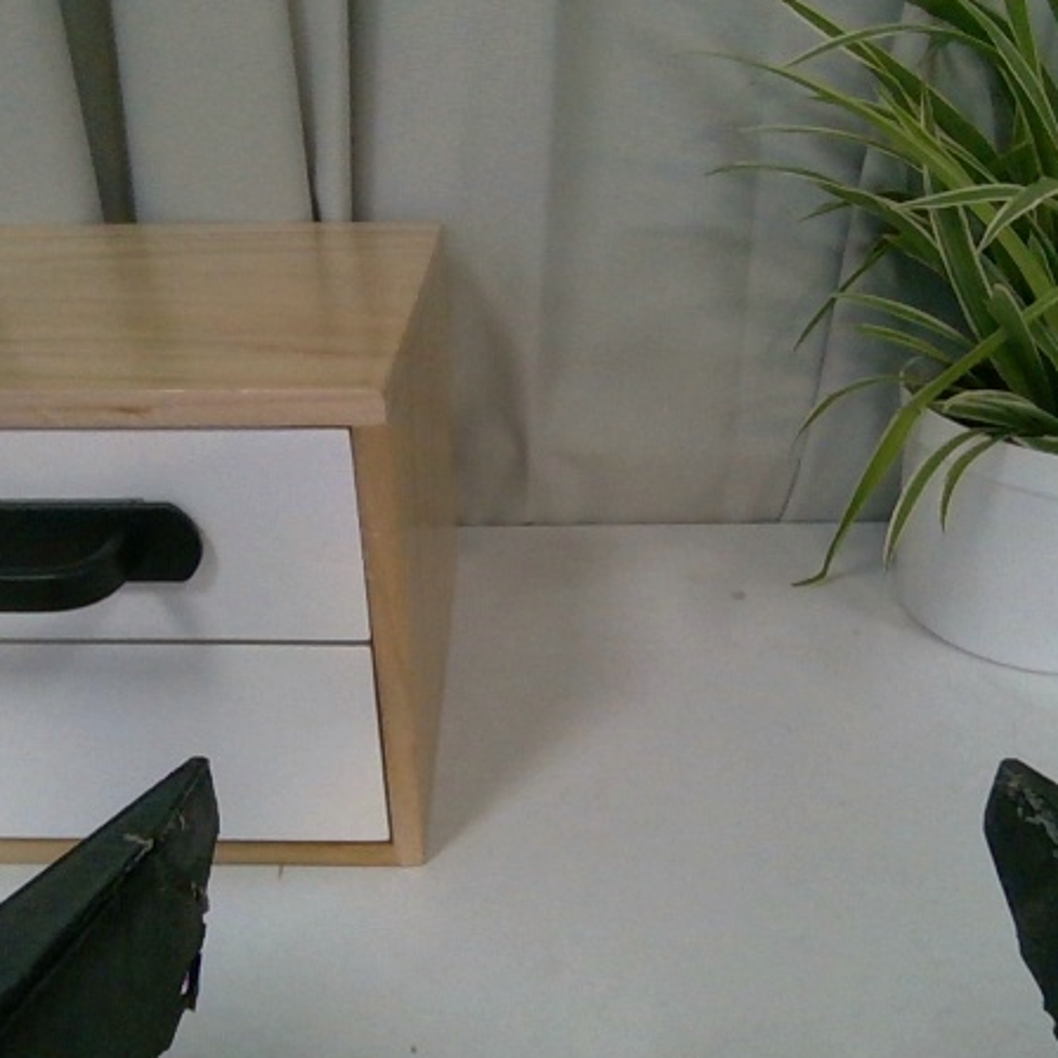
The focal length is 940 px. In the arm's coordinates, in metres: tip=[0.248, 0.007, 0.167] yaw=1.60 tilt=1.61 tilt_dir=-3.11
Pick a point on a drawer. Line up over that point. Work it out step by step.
Drawer: at (256, 478)
Spot straight below the gripper: below the picture
Error right in the picture: about -0.089 m
Error up in the picture: about 0.200 m
Picture right, in the arm's axes = (cos(yaw), sin(yaw)) = (cos(1.60), sin(1.60)) = (-0.029, 1.000)
Picture up, in the arm's axes = (-sin(yaw), cos(yaw)) = (-1.000, -0.029)
Move = error right * picture right + error up * picture up = -0.089 * (-0.029, 1.000) + 0.200 * (-1.000, -0.029) = (-0.197, -0.095) m
Goal = tip + move = (0.248, 0.007) + (-0.197, -0.095) = (0.051, -0.088) m
Distance to move = sqrt((-0.197)^2 + (-0.095)^2) = 0.219 m
Lined up before the move (within 0.02 m)? 0.219 >= 0.02, so no
